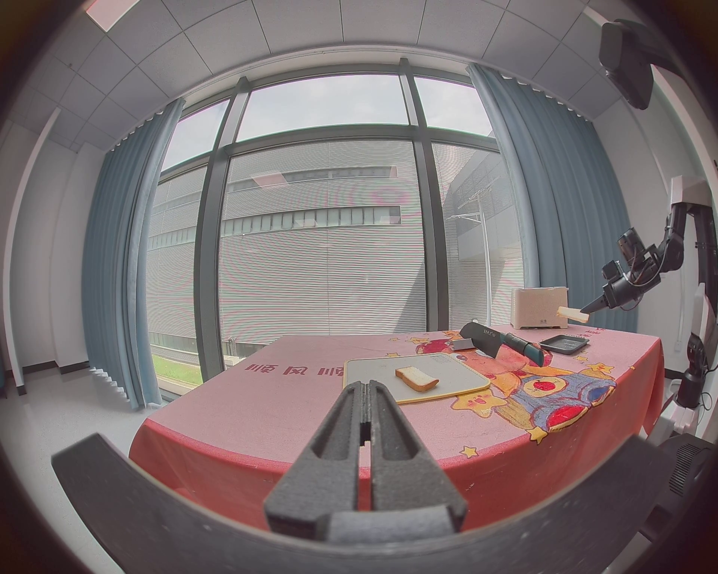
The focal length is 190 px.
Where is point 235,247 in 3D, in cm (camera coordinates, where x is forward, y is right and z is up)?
(22.6, -16.1, 5.1)

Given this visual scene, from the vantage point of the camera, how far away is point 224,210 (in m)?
0.225

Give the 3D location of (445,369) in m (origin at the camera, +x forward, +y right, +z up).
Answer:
(0.071, 0.035, -0.033)

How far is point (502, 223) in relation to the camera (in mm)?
220

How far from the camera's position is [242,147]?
215mm

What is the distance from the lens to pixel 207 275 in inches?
8.03

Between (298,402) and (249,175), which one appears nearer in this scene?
(298,402)

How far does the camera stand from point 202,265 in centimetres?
19.5

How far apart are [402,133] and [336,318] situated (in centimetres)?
25.4

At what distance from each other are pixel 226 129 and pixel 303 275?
251mm

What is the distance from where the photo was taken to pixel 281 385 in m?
0.063

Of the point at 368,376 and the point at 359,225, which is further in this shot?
the point at 359,225

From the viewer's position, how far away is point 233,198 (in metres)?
0.225

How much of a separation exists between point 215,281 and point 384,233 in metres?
0.224

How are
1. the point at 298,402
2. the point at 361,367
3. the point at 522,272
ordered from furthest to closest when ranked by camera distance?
the point at 522,272, the point at 361,367, the point at 298,402

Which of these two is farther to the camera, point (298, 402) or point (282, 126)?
point (282, 126)

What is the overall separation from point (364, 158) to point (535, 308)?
24.4 cm

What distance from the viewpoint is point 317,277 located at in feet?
0.738

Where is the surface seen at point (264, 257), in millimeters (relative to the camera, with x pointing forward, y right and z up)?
(226, -117, 36)

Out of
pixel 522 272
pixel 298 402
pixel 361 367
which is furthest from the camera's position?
pixel 522 272

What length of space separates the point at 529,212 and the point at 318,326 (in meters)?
0.275

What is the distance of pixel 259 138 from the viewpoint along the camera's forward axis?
211 millimetres

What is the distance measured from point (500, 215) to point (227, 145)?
0.395 metres
